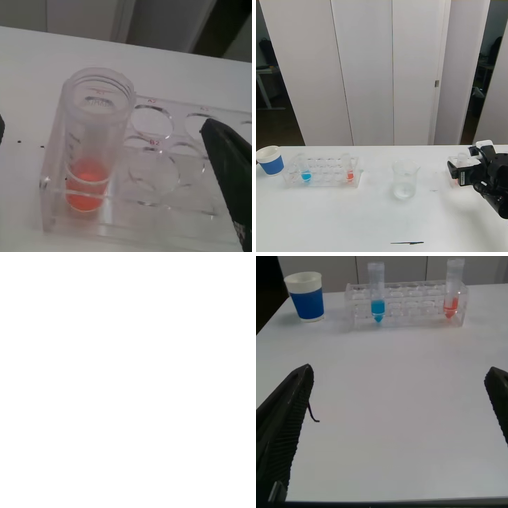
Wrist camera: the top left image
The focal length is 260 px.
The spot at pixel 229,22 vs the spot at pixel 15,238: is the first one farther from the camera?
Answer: yes
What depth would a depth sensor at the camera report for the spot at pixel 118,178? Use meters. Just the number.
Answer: 0.181
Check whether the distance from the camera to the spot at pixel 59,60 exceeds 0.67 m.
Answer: no
